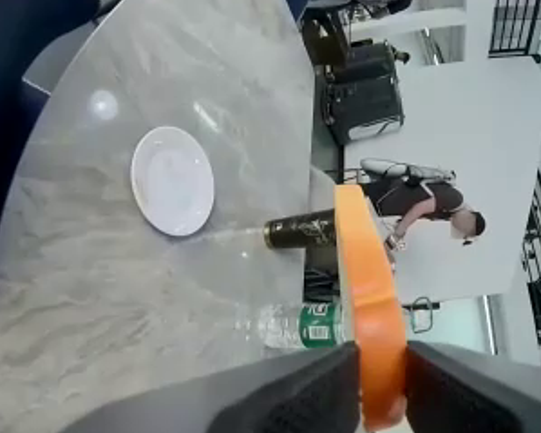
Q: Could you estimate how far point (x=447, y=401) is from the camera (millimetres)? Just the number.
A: 67
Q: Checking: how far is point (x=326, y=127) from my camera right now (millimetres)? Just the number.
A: 3536
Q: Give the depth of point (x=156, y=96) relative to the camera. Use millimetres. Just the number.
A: 398
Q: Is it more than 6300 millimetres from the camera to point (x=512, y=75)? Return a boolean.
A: false
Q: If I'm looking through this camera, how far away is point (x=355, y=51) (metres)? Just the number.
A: 3.604
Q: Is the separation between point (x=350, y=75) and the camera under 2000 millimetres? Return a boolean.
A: false
